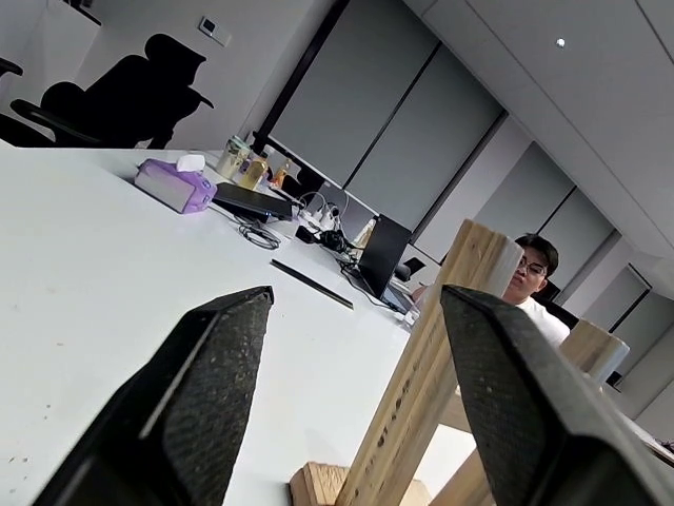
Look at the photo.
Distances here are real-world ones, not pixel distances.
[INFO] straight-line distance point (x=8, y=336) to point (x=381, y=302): 84.4 centimeters
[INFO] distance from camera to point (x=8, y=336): 19.6 centimeters
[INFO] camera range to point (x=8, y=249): 25.6 centimeters
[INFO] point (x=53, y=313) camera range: 23.3 centimeters
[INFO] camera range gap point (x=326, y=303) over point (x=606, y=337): 50.9 centimeters
